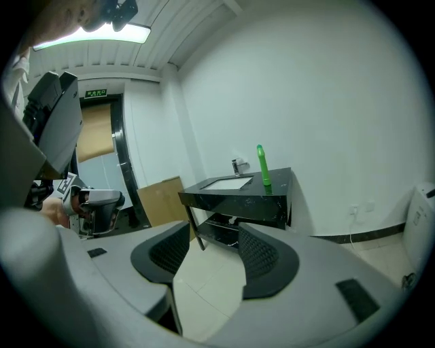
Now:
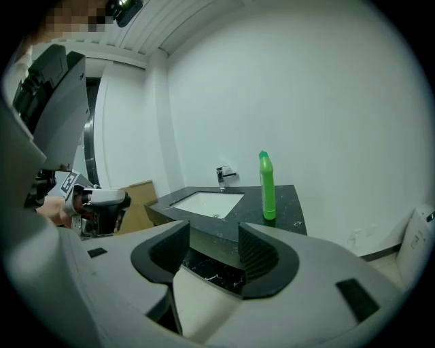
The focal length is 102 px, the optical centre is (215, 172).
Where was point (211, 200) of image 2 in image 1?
[229, 183]
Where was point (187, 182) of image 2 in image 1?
[208, 174]
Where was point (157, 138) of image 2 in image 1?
[181, 141]
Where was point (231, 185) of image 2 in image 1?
[244, 172]
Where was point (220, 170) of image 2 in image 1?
[235, 161]
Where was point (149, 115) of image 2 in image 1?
[172, 123]
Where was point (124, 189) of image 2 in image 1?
[158, 184]
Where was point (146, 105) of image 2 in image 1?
[167, 114]
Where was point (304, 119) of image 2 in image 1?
[294, 116]
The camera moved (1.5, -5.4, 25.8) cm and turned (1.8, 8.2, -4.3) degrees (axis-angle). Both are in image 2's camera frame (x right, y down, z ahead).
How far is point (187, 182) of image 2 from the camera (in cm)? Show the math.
Match in image 1: (208, 174)
Lens distortion: small
Without the rotation = (208, 174) rotated by (-1.8, -8.2, 4.3) degrees = (193, 176)
Shift in x = 193 − 187 = 6 px, too small to triangulate
Depth by eye ≈ 111.7 cm
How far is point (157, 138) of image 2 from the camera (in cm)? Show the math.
Match in image 1: (181, 141)
Lens distortion: too large to triangulate
Depth by eye ≈ 93.6 cm
